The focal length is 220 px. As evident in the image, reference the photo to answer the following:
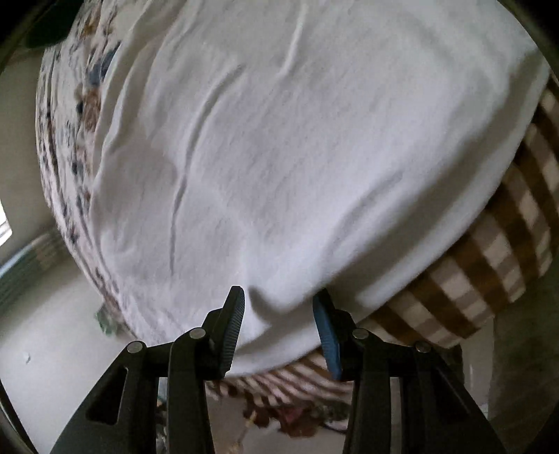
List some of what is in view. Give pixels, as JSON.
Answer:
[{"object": "pants", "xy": [296, 140]}]

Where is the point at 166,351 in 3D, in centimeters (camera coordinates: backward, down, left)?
(-7.1, 4.8, 4.6)

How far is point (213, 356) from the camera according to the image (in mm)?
72

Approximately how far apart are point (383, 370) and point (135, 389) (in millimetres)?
82

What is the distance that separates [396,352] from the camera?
0.065 meters

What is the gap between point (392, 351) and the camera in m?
0.066

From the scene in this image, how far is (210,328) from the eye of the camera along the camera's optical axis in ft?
0.293

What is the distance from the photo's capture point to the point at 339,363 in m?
0.067

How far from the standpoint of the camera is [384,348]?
66mm

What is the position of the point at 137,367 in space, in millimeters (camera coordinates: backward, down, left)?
(-56, 48, 51)

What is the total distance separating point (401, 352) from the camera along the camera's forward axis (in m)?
0.064

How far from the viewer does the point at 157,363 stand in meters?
0.064

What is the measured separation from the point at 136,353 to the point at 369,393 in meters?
0.085
